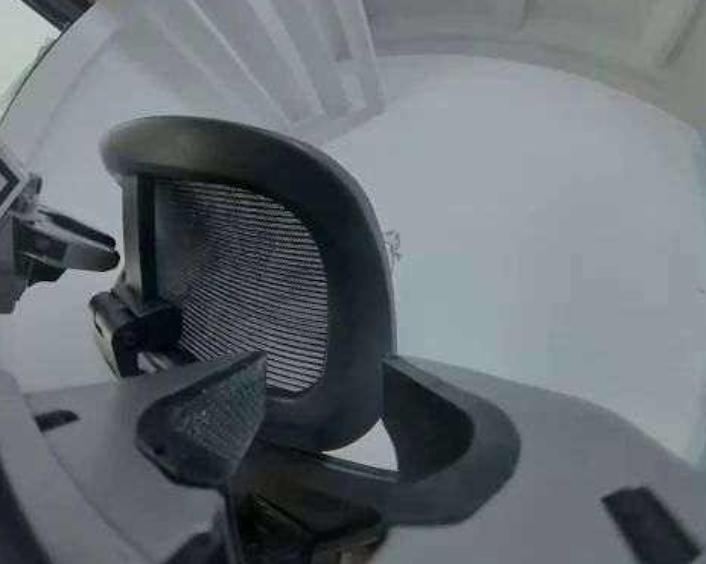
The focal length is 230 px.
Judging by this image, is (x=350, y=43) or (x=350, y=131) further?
(x=350, y=131)

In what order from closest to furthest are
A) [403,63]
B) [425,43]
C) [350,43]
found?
[350,43]
[403,63]
[425,43]

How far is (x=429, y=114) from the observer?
888mm

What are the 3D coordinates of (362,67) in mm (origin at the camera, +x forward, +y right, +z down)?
(712, 64, -878)

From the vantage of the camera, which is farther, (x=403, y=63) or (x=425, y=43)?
(x=425, y=43)

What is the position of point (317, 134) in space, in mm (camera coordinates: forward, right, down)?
(1038, -177, -768)

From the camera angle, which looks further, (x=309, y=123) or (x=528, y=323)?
(x=309, y=123)

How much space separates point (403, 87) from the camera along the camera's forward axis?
93.8 centimetres

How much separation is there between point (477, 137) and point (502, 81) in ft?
1.45

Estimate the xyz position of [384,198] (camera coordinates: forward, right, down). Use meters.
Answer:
(0.905, 0.133, -0.342)

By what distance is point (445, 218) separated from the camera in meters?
0.83

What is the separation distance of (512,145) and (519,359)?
843mm

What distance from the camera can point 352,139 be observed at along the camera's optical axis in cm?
97.9

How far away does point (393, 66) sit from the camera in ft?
3.19

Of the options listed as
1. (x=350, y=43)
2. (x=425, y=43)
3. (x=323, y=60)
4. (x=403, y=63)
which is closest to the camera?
(x=350, y=43)

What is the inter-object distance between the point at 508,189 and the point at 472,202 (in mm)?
166

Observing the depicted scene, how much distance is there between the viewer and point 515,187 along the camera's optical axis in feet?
2.52

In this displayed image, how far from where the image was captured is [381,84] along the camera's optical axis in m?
0.81

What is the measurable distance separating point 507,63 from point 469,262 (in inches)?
46.10

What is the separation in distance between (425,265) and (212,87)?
1084 mm

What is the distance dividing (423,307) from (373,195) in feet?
1.62

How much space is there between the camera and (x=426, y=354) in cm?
80.2

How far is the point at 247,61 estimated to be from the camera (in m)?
0.67
